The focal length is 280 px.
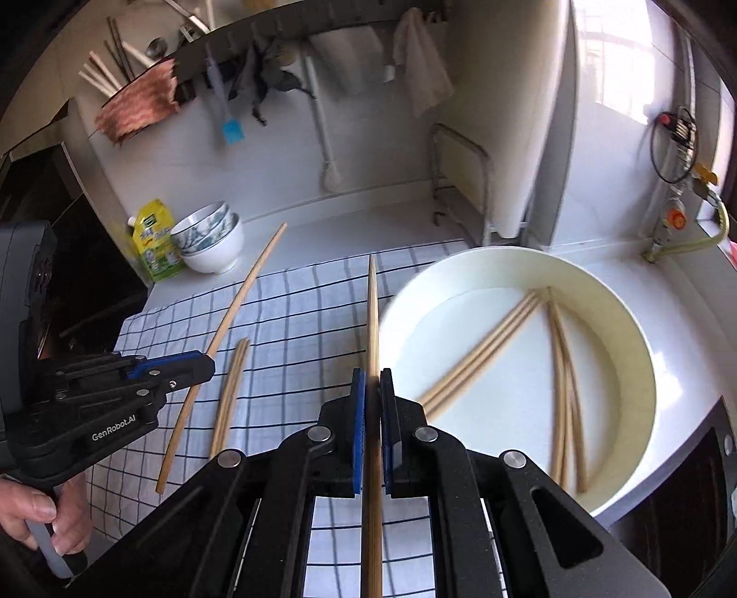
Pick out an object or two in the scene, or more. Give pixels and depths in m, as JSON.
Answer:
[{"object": "cloth", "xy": [300, 322], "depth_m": 0.377}, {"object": "round white basin", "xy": [612, 303], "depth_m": 0.229}]

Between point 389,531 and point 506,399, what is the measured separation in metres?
0.165

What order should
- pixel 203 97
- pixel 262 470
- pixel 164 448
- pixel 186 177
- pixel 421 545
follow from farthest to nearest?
pixel 186 177, pixel 203 97, pixel 164 448, pixel 421 545, pixel 262 470

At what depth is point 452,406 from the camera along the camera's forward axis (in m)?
0.248

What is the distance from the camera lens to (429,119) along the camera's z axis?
417 millimetres

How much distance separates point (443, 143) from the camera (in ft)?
1.331

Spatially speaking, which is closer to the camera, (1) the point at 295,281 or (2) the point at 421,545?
(2) the point at 421,545

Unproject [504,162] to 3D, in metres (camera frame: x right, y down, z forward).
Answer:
(0.157, -0.177, 0.268)

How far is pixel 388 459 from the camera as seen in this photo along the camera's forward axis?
0.233 ft

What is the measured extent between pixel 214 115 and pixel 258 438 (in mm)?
518

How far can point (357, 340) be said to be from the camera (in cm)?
34.5

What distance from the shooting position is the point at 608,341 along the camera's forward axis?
9.52 inches

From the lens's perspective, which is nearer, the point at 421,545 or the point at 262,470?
the point at 262,470

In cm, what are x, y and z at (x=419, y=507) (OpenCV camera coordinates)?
(4.5, 17.8, 21.2)

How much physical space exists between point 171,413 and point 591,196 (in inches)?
26.00

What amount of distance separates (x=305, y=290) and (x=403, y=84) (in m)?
0.388

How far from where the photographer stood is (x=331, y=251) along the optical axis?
0.473 m

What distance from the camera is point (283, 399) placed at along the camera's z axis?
307mm
